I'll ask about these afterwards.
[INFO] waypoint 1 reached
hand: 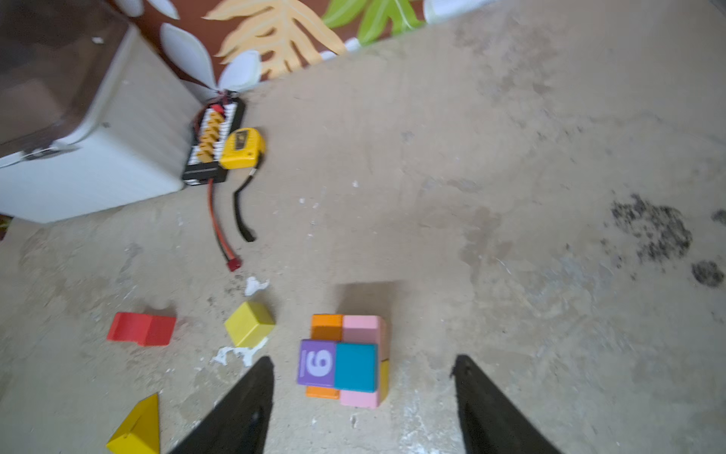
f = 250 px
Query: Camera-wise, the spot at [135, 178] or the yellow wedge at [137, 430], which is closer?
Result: the yellow wedge at [137, 430]
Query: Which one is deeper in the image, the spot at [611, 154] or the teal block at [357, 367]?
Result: the spot at [611, 154]
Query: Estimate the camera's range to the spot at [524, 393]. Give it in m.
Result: approximately 0.199 metres
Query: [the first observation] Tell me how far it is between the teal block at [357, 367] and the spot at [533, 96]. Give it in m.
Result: approximately 0.323 metres
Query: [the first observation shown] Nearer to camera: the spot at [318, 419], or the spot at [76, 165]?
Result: the spot at [318, 419]
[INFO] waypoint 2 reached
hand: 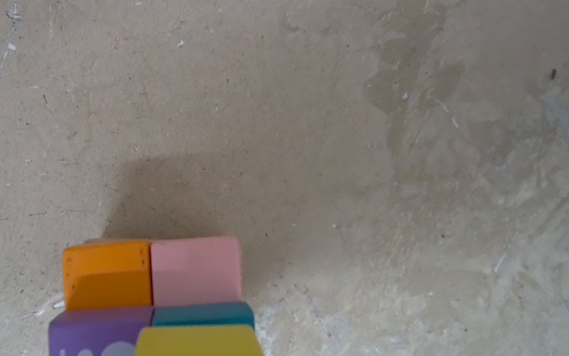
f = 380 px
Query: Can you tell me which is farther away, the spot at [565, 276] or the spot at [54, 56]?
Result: the spot at [565, 276]
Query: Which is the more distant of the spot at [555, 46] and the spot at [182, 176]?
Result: the spot at [555, 46]
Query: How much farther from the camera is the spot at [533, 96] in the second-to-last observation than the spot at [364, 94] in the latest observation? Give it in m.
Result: 0.095 metres
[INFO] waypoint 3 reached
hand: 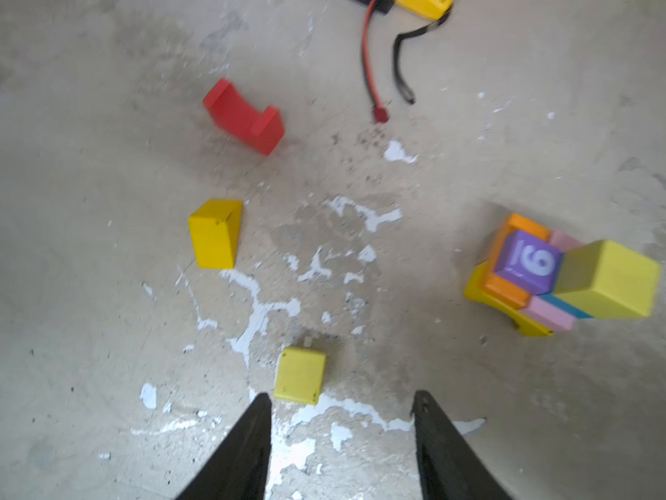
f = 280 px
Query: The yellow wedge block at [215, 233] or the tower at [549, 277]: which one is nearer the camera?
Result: the tower
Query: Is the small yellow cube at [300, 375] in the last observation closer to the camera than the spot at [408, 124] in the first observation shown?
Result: yes
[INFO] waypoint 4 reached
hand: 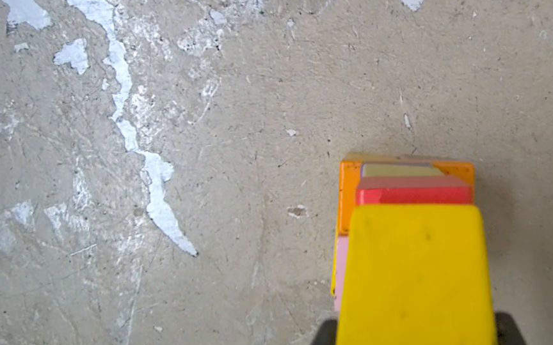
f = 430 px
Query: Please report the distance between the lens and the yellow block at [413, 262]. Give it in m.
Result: approximately 0.090 metres
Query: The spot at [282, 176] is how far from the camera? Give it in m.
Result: approximately 0.232 metres
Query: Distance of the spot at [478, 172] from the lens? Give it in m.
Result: approximately 0.213 metres
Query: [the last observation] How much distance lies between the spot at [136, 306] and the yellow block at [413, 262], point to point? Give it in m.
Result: approximately 0.192 metres
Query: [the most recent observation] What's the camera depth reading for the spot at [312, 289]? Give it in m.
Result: approximately 0.237 metres
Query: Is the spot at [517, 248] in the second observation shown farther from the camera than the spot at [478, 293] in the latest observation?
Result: yes
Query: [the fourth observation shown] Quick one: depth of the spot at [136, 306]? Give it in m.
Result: approximately 0.253 metres
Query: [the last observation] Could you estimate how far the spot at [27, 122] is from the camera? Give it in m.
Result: approximately 0.251 metres
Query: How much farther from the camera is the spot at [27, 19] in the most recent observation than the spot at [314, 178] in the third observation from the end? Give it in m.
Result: 0.061 metres
